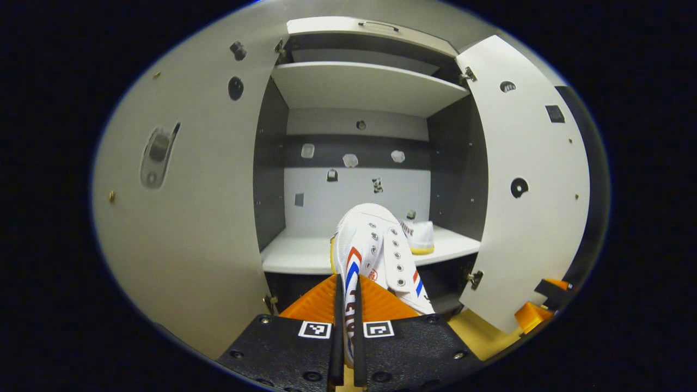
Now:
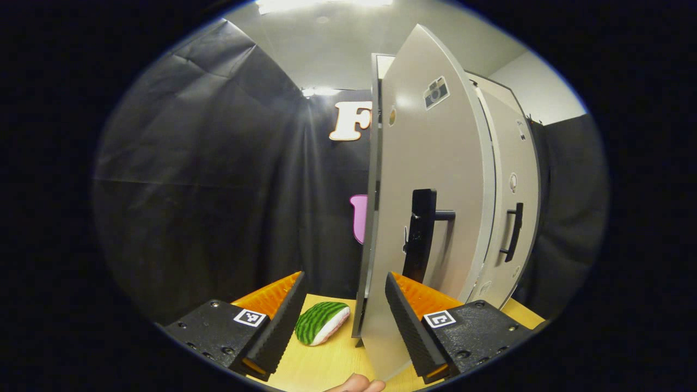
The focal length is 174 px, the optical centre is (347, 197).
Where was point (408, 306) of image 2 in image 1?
on the gripper
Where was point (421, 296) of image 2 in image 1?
on the gripper
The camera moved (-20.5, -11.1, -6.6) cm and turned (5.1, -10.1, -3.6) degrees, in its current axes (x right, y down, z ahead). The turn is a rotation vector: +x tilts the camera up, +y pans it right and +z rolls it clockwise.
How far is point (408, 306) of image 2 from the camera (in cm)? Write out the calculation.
In image 1: it moves with the camera, so can't triangulate
Depth ≈ 8.3 cm
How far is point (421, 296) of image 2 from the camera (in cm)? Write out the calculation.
In image 1: it moves with the camera, so can't triangulate
Depth ≈ 9.2 cm
